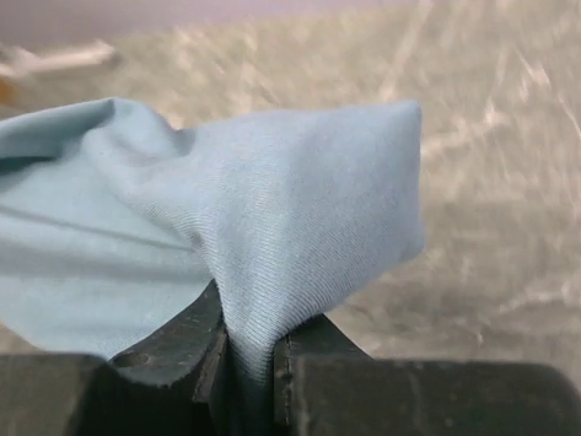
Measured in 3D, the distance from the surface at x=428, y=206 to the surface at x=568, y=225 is 122 mm.
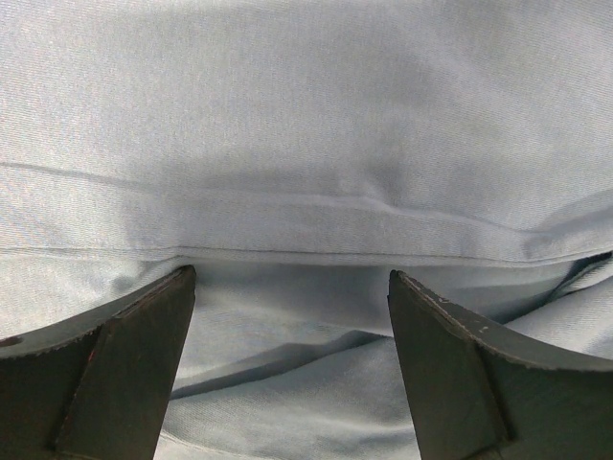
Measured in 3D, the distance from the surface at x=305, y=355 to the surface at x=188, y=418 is 62 mm.
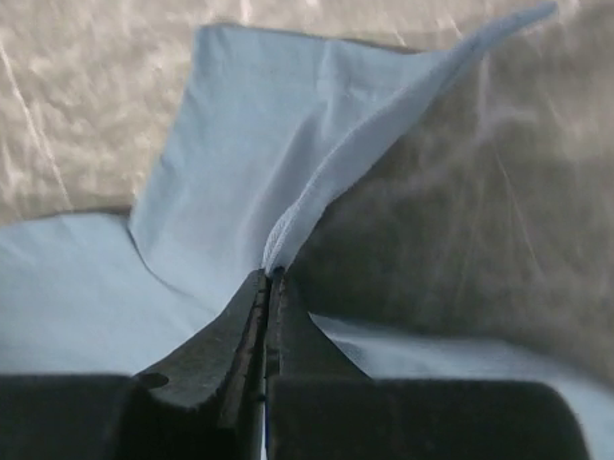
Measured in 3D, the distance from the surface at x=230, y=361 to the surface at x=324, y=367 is 15 mm.
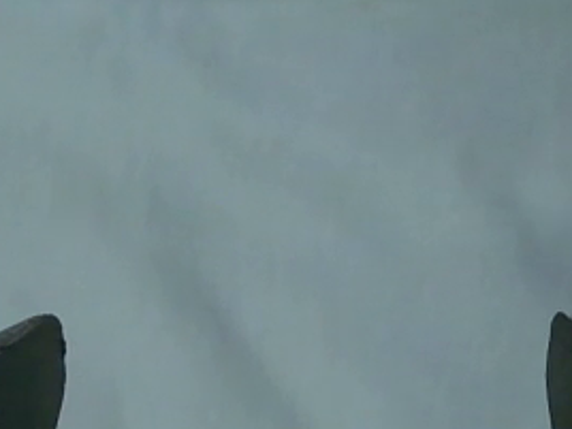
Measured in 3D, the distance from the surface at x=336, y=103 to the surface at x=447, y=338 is 92 mm.
